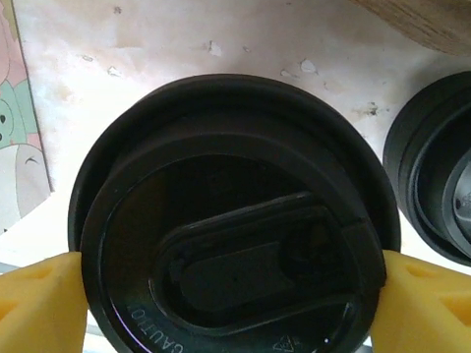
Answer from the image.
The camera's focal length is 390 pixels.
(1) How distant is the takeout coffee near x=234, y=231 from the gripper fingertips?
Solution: Roughly 1.2 centimetres.
